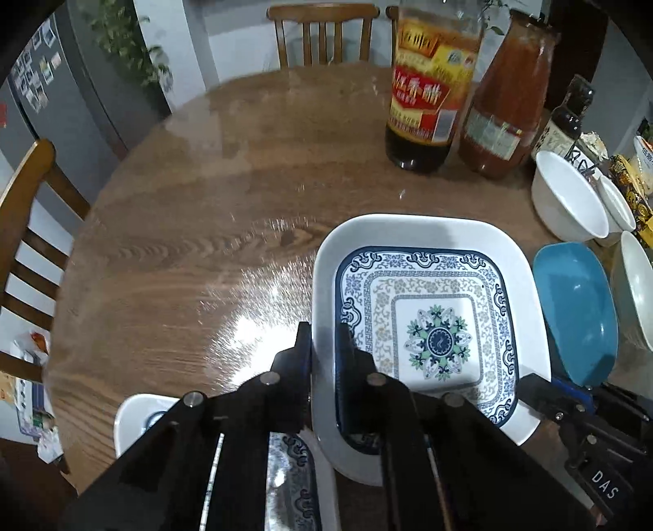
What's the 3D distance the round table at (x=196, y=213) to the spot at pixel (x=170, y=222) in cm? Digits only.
2.8
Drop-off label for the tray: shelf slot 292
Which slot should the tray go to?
The tray should go to shelf slot 292.
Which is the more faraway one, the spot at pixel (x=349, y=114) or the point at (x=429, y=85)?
spot at pixel (x=349, y=114)
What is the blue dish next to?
White bowls and a patterned tray
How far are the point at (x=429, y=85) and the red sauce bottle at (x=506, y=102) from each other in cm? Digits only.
8.5
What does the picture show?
A black gripper reaches over a wooden table holding patterned trays, bowls, a blue dish and several bottles, with chairs around it.
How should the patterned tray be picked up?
Grip it gently by its raised rim and keep it level.
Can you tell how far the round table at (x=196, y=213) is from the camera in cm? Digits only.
20.1
